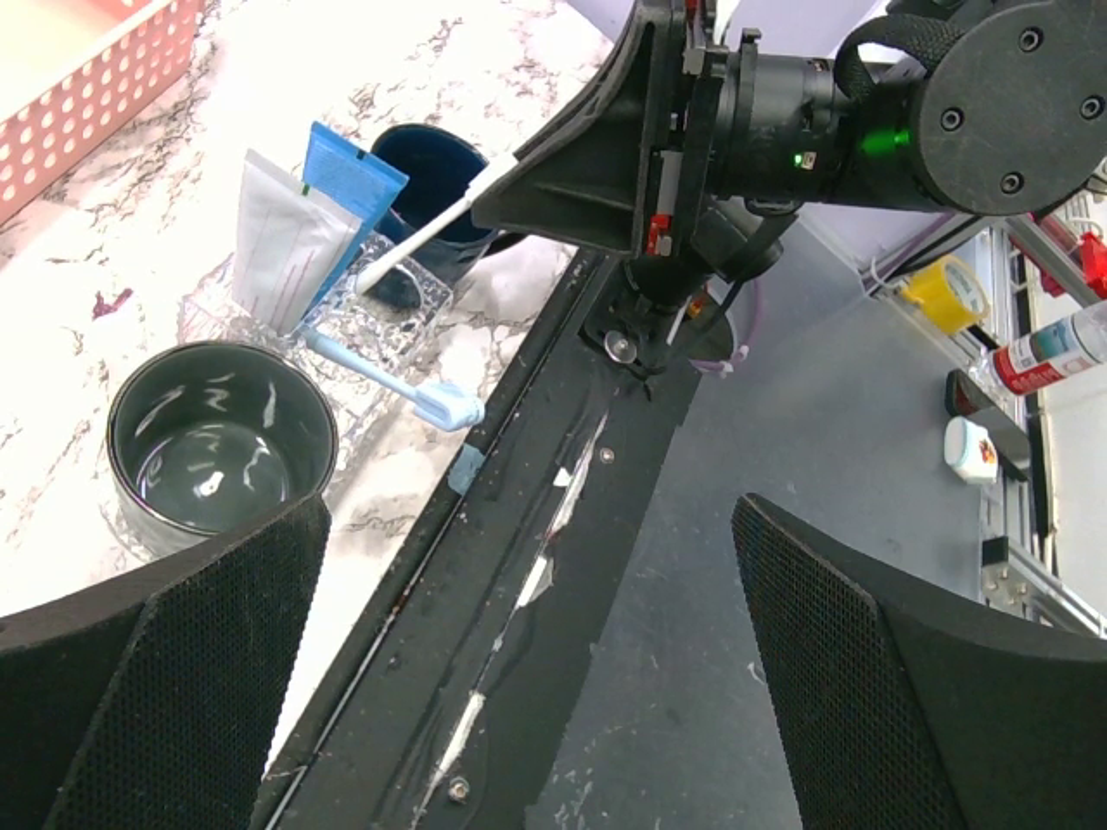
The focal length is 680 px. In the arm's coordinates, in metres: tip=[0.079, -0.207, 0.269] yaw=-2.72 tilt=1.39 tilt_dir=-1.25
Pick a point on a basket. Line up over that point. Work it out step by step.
Basket: pixel (94, 59)
Spot straight below the gripper: (302, 665)
Offset right in the picture ≈ -0.166 m
Offset up in the picture ≈ 0.273 m
Picture right, in the arm's axes = (cos(yaw), sin(yaw)) = (cos(-2.72), sin(-2.72)) = (-0.912, -0.409)
Picture up, in the arm's axes = (-sin(yaw), cos(yaw)) = (0.409, -0.912)
Move = offset right × picture right + offset up × picture up = -0.166 × (-0.912, -0.409) + 0.273 × (0.409, -0.912) = (0.263, -0.181) m
Target = tip + move = (0.079, -0.207) + (0.263, -0.181) = (0.342, -0.388) m
Length of the move = √(0.263² + (-0.181)²) = 0.319 m
Already lined up (within 0.02 m)? 0.319 ≥ 0.02, so no
